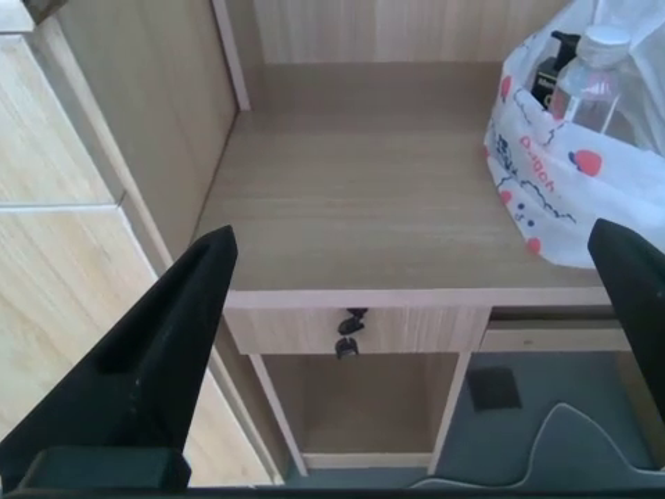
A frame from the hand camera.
camera to the wooden counter at 341,221 distance pls
(in millimeters) A rough figure will do. Tell me briefly. The depth is 499 mm.
depth from camera for the point at 182,35
(in millimeters) A rough figure will do. Tell me briefly. Its depth is about 471 mm.
Estimate the distance between the camera and the point at 359,164. (in millimeters) A rough figure will do. Tell me briefly. Around 561 mm.
